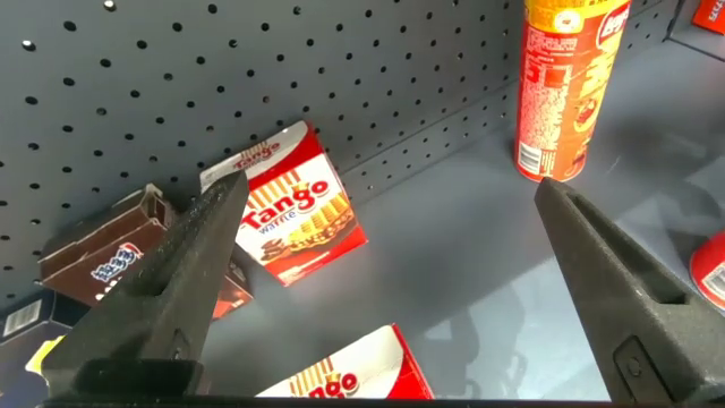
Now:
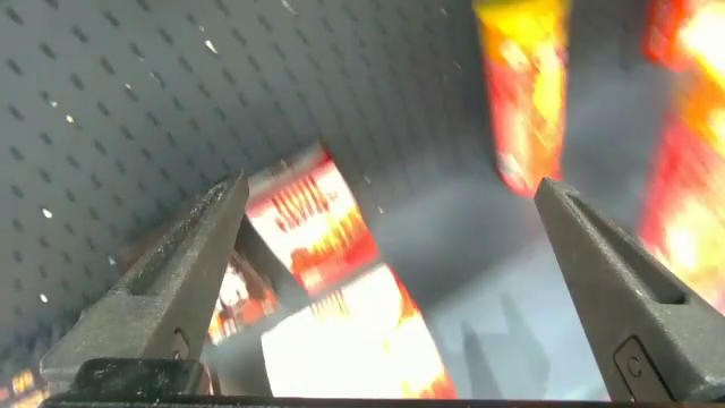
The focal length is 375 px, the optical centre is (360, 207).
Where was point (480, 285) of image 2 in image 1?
[484, 296]
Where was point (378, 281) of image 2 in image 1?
[373, 344]
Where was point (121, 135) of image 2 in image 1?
[31, 107]
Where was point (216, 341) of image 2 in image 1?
hidden
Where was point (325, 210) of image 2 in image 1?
[309, 203]
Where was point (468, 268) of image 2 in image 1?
[471, 273]
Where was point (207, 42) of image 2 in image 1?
out of view
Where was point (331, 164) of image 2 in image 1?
[320, 154]
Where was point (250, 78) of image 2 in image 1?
[210, 33]
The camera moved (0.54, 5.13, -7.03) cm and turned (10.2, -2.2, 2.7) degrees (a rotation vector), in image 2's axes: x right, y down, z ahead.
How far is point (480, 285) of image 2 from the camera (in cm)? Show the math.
Match in image 1: (484, 296)
Lens distortion: small
Corrected for the turn = (484, 296) rotated by (-10.2, 2.2, -2.7) degrees = (514, 365)
Disparity in y = 365 - 285 = 80 px
Pixels from centre = 365 - 207 = 158 px
Depth = (focal length × move down - pixels from centre × move ahead) / disparity = (375 × 5.13 - 158 × (-7.03)) / 80 = (1923.75 - (-1110.74)) / 80 = 3034.49 / 80 = 37.9 cm
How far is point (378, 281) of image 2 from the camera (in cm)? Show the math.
Match in image 1: (373, 344)
Lens distortion: small
Corrected for the turn = (373, 344) rotated by (-10.2, 2.2, -2.7) degrees = (398, 425)
Disparity in y = 425 - 281 = 144 px
Pixels from centre = 425 - 207 = 218 px
Depth = (focal length × move down - pixels from centre × move ahead) / disparity = (375 × 5.13 - 218 × (-7.03)) / 144 = (1923.75 - (-1532.54)) / 144 = 3456.29 / 144 = 24.0 cm
